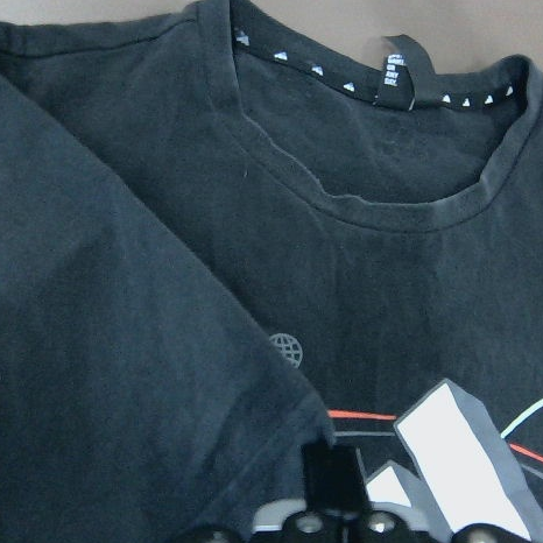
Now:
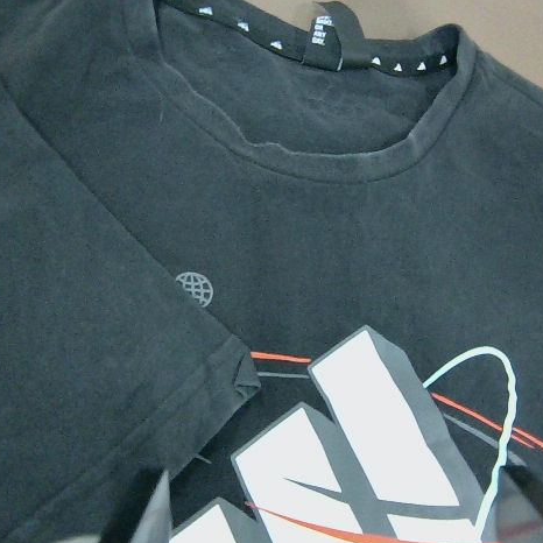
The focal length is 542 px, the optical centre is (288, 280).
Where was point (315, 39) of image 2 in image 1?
[387, 79]
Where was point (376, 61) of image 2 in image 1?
[447, 99]
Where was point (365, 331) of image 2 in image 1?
[445, 384]
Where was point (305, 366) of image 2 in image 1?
[391, 423]
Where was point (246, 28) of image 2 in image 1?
[320, 72]
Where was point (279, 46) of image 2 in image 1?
[351, 88]
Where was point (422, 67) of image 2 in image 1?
[489, 100]
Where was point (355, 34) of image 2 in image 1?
[427, 72]
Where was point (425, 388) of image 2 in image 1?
[503, 439]
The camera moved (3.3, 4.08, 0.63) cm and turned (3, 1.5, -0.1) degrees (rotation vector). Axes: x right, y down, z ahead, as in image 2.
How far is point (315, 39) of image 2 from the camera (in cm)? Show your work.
Same point in image 1: (387, 79)
Lens distortion: small
Without the rotation = (387, 79) rotated by (-3, -1.5, 0.1) degrees = (371, 112)
Disparity in y = 112 − 39 = 73 px
Pixels from centre = 112 − 280 = -168 px
Depth = (focal length × move down − pixels from centre × move ahead) / disparity = (542 × 4.08 − (-168) × 0.63) / 73 = (2211.36 − (-105.84)) / 73 = 2317.2 / 73 = 31.7 cm
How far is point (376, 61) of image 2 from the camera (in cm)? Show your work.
Same point in image 1: (447, 99)
Lens distortion: small
Without the rotation = (447, 99) rotated by (-3, -1.5, 0.1) degrees = (430, 131)
Disparity in y = 131 − 61 = 70 px
Pixels from centre = 131 − 280 = -149 px
Depth = (focal length × move down − pixels from centre × move ahead) / disparity = (542 × 4.08 − (-149) × 0.63) / 70 = (2211.36 − (-93.87)) / 70 = 2305.23 / 70 = 32.9 cm
